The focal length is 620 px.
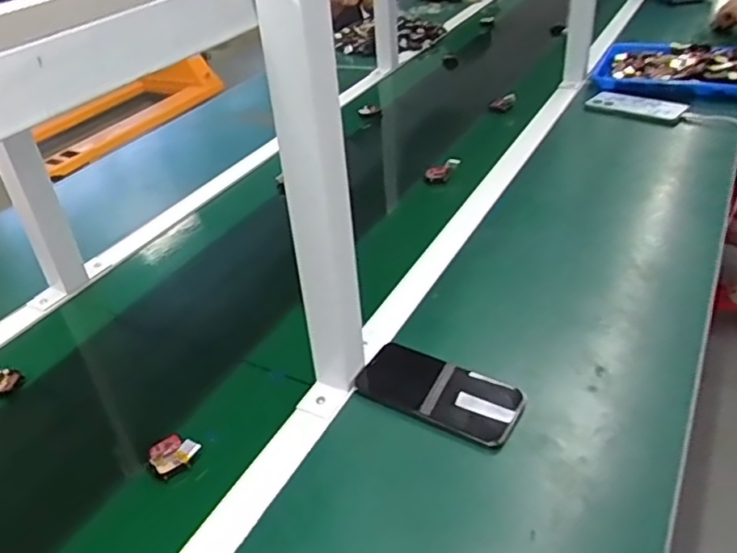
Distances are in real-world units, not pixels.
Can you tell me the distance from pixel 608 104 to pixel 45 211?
896 millimetres

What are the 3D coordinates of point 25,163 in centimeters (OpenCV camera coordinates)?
(-40.6, -13.3, 71.4)

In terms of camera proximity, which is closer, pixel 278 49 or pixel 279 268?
pixel 278 49

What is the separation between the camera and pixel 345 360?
24.36 inches

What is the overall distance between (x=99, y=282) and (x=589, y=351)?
2.065ft

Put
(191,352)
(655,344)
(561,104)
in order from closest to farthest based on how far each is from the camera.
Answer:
(655,344) < (191,352) < (561,104)

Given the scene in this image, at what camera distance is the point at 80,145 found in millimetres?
2631

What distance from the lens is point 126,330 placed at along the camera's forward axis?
79.4 cm

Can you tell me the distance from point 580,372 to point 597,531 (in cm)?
16.8

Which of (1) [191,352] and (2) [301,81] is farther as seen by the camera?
(1) [191,352]

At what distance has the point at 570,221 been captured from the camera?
870 mm

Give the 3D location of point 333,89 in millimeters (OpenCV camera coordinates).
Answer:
(-27, -144, 479)

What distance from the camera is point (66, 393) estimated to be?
1.048 m

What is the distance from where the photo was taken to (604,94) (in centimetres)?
110.4

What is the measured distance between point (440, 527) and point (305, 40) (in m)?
0.387

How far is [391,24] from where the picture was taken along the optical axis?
53.35 inches

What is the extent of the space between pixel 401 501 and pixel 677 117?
827 mm

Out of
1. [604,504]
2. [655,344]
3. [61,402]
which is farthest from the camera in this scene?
[61,402]

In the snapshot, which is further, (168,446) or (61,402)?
(61,402)

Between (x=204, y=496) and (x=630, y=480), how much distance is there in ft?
1.241

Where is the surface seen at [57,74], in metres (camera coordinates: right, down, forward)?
(-0.168, -0.109, 0.328)

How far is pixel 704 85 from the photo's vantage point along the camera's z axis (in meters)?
1.087

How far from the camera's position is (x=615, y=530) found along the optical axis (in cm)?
51.2
